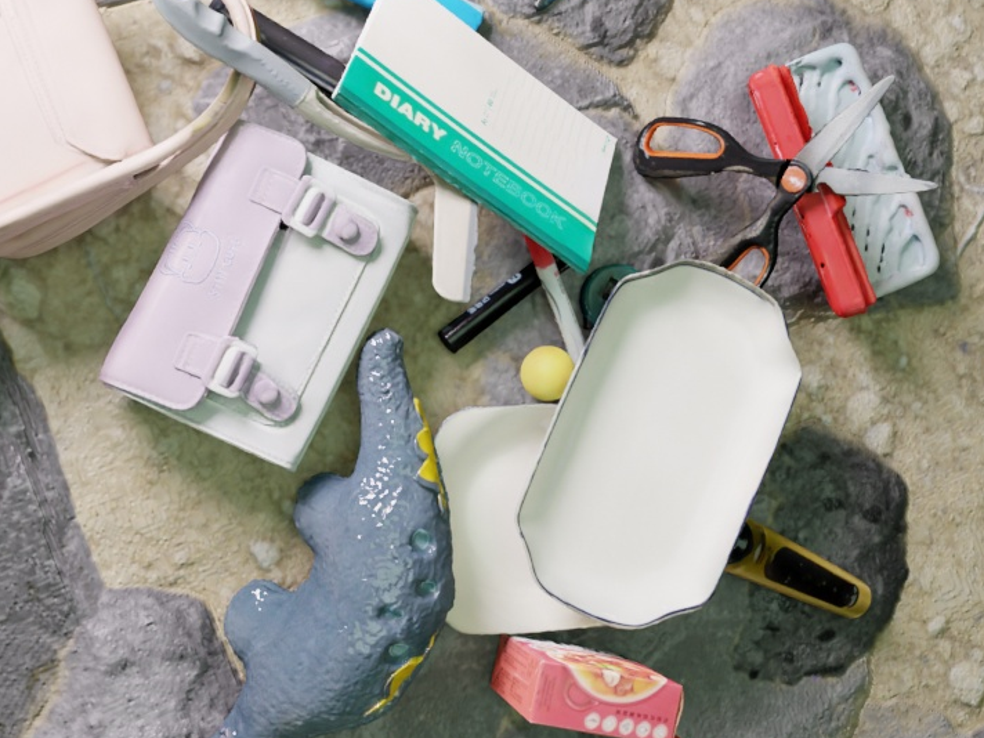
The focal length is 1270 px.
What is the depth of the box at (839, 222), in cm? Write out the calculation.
Edges: (809, 54), (899, 289)
Actual size ≈ 19.5 cm
Size in the image = sqrt((899 - 809)^2 + (289 - 54)^2) = 252 px
Depth = focal length * actual size / size in the image = 1270 * 19.5 / 252 = 98.3 cm
